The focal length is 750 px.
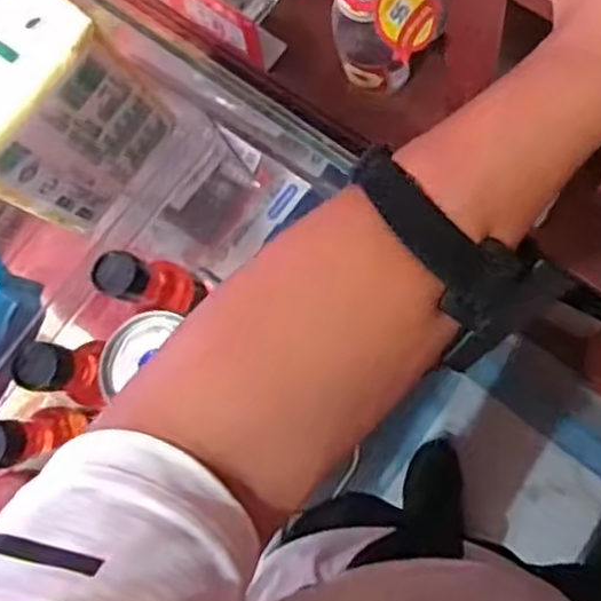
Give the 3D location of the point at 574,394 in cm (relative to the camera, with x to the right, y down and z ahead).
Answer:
(48.8, 16.4, 131.1)

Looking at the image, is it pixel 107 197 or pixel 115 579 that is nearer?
pixel 115 579

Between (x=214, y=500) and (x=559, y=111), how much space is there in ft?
0.63

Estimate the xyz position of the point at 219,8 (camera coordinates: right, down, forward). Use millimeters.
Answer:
(-80, -292, 729)

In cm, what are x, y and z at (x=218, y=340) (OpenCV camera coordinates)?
(-2.9, 1.3, 29.1)

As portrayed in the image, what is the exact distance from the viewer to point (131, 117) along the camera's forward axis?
1.348ft

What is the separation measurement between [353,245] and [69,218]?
0.20 m

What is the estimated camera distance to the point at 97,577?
0.24 metres

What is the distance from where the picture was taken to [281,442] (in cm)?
28.7

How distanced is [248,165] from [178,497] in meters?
0.44

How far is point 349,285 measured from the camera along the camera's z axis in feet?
0.95

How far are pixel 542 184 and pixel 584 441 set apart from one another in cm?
111.8

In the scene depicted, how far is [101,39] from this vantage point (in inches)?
14.17

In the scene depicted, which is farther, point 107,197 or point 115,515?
point 107,197

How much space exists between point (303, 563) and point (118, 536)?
32.8 centimetres

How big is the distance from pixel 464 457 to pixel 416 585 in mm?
985

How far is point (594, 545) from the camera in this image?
1262mm

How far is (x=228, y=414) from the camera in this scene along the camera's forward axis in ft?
0.93

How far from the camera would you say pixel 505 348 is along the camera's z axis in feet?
4.47

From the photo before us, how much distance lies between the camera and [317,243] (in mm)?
293
